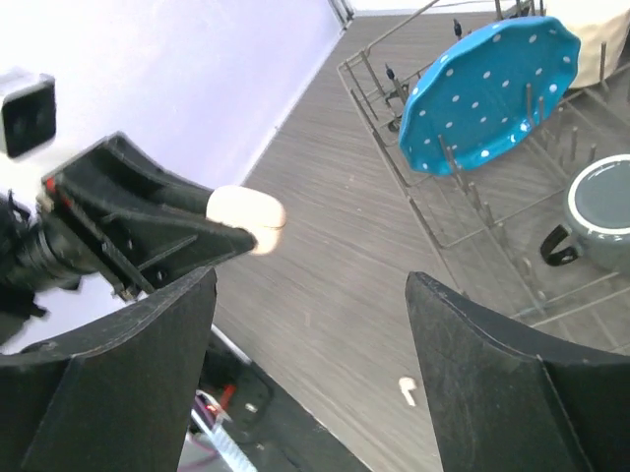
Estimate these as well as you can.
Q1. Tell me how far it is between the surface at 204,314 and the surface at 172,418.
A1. approx. 1.5 inches

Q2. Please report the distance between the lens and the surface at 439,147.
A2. approx. 17.9 inches

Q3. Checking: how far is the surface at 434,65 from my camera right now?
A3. approx. 14.0 inches

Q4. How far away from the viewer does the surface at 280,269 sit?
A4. approx. 25.1 inches

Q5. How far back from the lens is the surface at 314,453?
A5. approx. 18.8 inches

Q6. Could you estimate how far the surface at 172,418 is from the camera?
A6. approx. 4.2 inches

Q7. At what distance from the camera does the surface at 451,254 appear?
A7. approx. 19.7 inches

